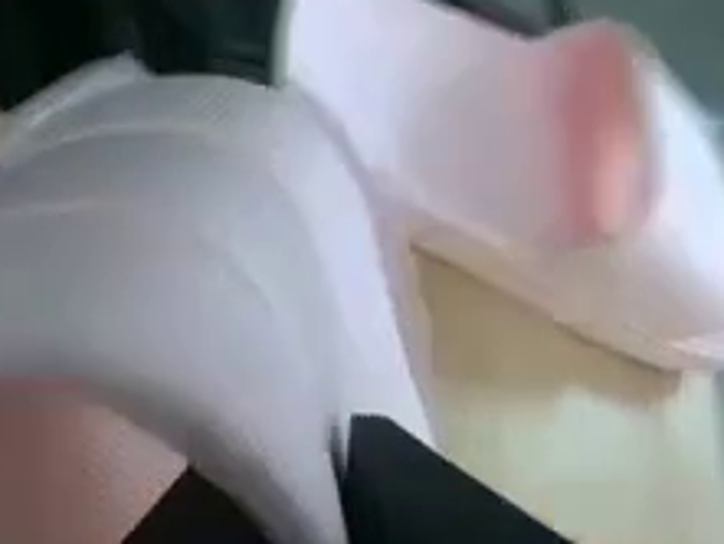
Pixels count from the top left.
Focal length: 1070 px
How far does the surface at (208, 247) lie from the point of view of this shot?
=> Roughly 4.3 inches from the viewpoint.
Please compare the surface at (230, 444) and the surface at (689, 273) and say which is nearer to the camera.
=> Should be the surface at (230, 444).
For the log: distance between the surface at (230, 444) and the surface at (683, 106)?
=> approx 12.9 inches
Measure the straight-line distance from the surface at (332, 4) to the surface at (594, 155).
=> Straight line: 4.0 inches.
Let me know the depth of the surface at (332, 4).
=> Its depth is about 13.5 inches.
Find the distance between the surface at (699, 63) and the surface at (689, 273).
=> Around 98.7 inches, point to point.
